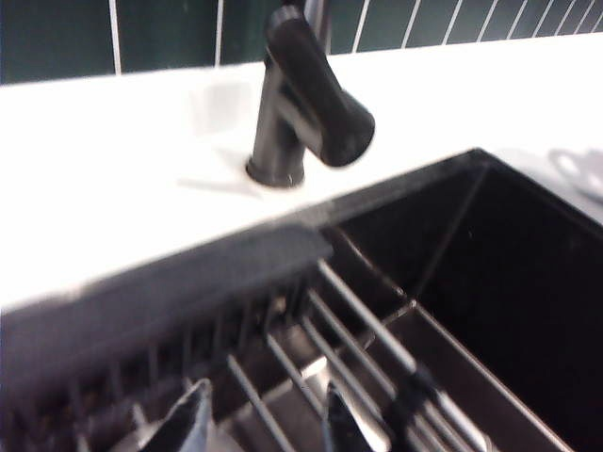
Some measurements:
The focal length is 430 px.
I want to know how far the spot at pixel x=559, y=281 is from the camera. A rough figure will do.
0.41 metres
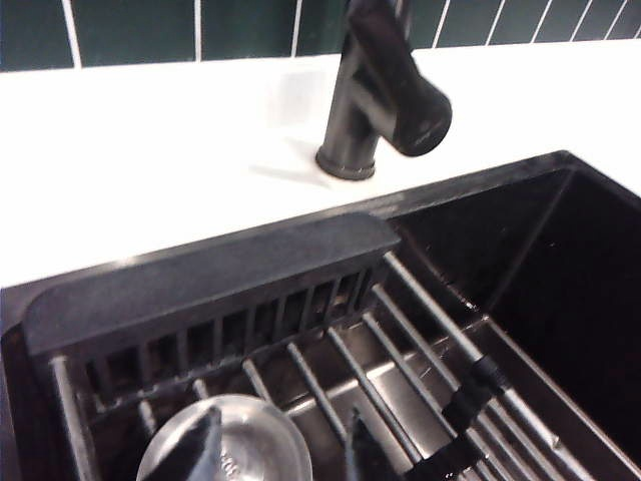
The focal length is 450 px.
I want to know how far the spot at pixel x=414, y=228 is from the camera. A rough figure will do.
0.34 metres
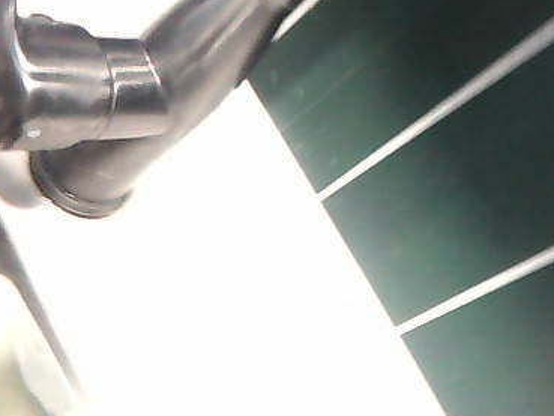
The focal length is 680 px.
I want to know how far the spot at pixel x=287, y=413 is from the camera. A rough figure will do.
0.34 metres
